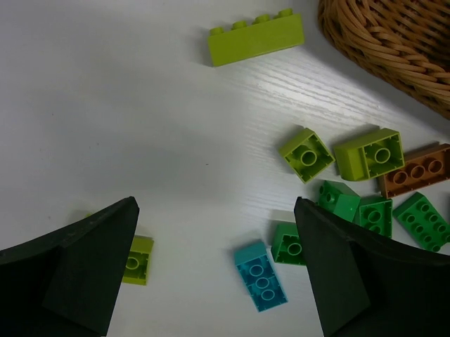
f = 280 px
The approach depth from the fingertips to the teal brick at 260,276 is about 0.3 in.
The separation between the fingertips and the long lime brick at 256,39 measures 4.4 in.
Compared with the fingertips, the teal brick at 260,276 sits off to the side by 1.5 in to the right.
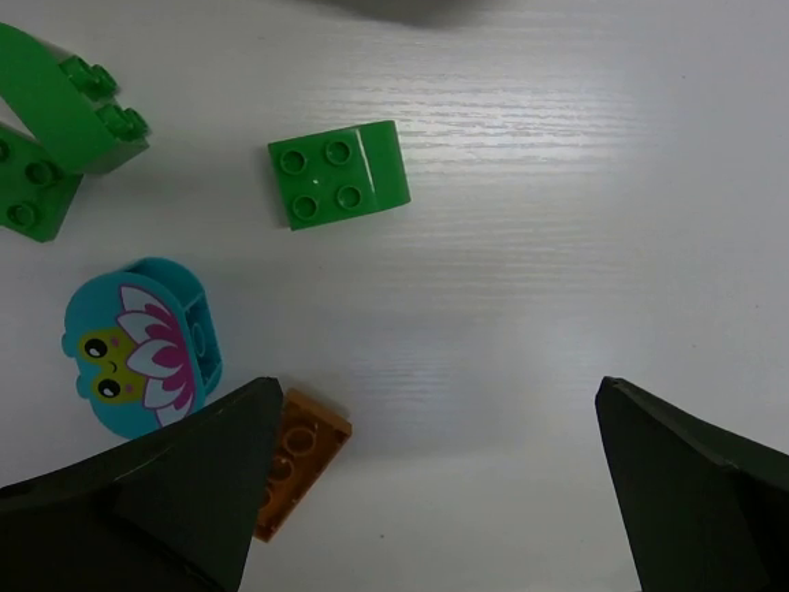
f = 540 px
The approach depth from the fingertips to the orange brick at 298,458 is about 0.8 in.
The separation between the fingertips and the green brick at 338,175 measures 3.5 in.
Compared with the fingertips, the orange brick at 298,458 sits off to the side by 2.4 in to the left.
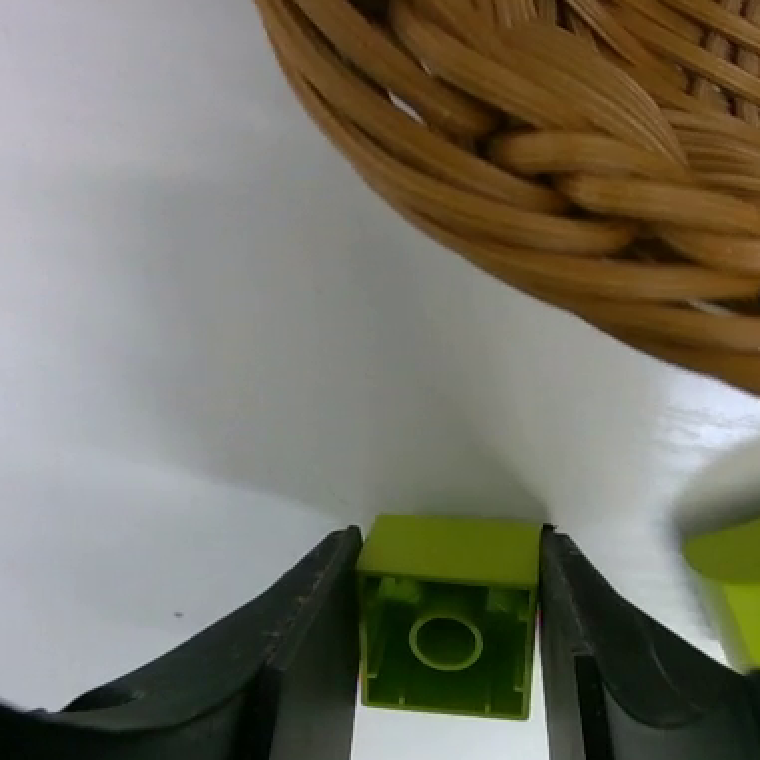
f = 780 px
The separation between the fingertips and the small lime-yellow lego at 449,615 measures 0.6 in.
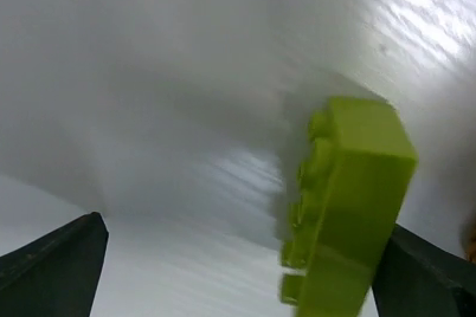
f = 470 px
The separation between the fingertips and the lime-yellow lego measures 1.8 in.
